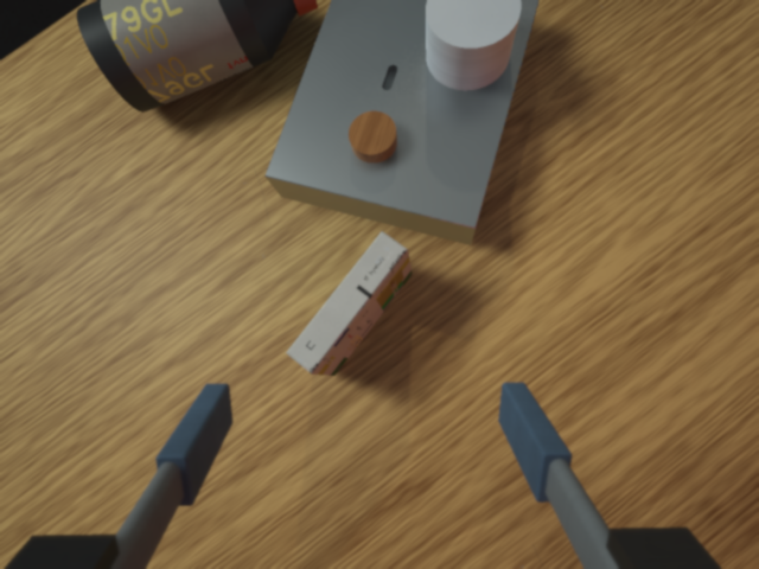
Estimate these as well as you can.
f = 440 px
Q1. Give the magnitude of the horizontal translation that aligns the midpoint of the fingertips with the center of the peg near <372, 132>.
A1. 0.138 m

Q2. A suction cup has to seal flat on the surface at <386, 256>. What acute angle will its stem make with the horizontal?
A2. 90 degrees

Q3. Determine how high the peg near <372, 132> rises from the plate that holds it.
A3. 0.010 m

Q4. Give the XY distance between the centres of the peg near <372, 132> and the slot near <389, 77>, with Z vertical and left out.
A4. 0.041 m

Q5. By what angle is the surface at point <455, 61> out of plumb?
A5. 0 degrees

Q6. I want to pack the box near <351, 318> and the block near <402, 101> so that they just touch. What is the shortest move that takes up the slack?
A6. 0.021 m

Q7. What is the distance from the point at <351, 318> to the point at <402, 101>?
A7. 0.131 m

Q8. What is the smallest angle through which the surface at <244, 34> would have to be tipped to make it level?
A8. 71 degrees

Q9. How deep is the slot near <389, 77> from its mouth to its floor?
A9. 0.005 m

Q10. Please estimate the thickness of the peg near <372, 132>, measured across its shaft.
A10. 0.026 m

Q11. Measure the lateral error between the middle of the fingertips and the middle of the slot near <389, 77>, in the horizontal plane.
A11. 0.178 m

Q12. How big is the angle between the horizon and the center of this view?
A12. 76 degrees

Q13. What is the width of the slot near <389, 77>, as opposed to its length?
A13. 0.006 m

